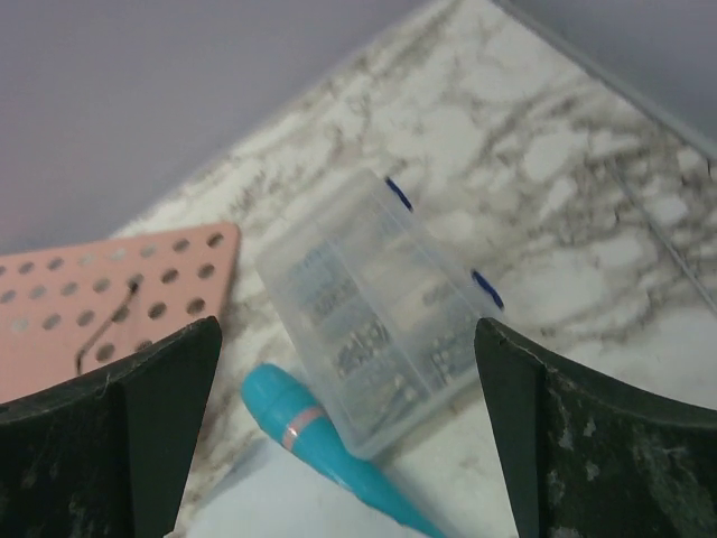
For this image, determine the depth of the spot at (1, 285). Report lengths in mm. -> I'd say 516 mm.
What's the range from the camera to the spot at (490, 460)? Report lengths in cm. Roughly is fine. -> 28 cm, roughly.
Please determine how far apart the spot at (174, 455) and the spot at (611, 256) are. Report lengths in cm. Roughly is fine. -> Around 30 cm.
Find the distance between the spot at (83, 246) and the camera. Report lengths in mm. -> Maybe 530 mm.
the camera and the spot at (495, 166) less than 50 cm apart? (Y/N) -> Y
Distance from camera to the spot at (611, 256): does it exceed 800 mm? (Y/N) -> N
